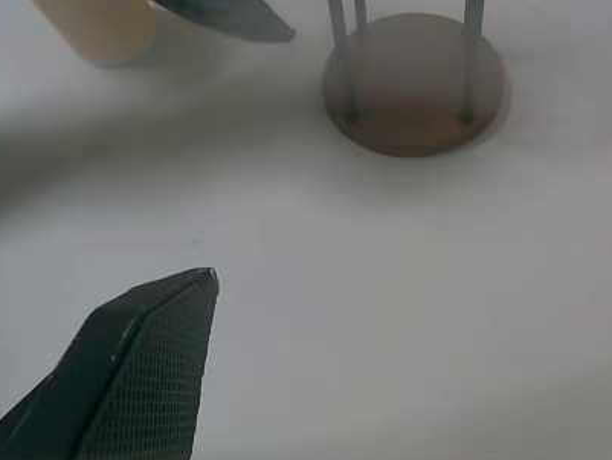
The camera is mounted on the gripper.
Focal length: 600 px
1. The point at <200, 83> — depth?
37.4 centimetres
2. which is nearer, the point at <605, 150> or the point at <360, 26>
the point at <605, 150>
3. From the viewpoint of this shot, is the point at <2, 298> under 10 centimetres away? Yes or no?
no
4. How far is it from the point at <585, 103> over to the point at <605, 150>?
3.3 centimetres
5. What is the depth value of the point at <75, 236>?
33.4 centimetres
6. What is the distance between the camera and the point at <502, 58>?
34.5 centimetres
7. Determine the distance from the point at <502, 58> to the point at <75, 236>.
26.0 centimetres
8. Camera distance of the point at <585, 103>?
32.3 centimetres
